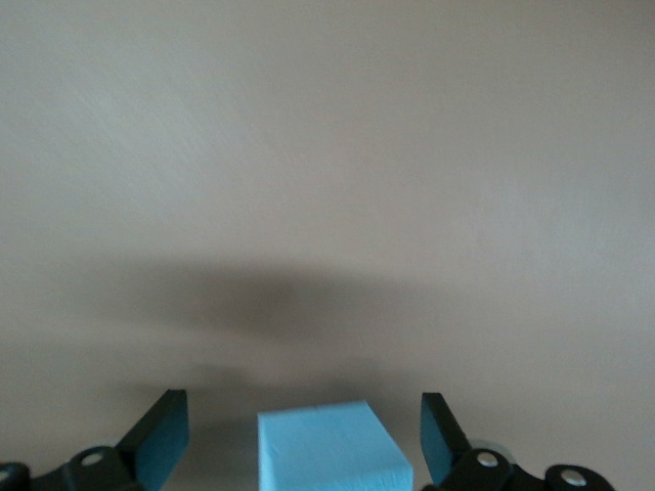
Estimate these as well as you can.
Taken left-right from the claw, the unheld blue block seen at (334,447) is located 0.01 meters to the right.
